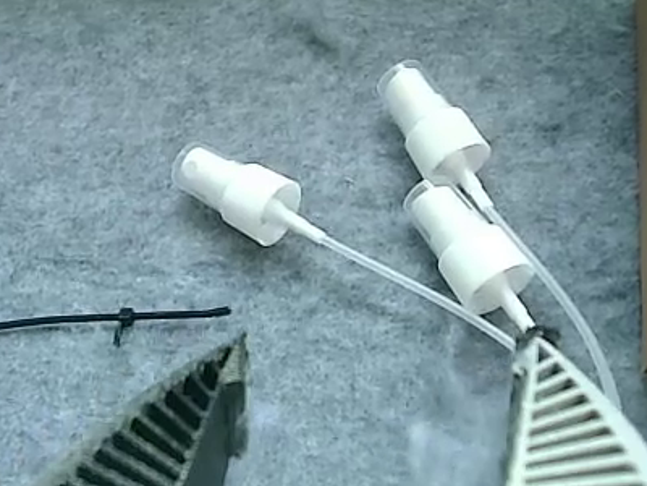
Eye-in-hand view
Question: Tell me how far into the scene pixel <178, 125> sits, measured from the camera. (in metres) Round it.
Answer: Around 0.27 metres.

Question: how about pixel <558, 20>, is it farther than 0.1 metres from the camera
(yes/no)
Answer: Yes

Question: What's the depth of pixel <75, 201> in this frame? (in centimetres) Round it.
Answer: Approximately 26 centimetres.

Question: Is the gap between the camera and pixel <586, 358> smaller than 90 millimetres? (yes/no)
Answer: No

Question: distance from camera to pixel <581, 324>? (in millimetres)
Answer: I'd estimate 215 millimetres.

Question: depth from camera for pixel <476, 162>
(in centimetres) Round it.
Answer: It's roughly 24 centimetres from the lens.

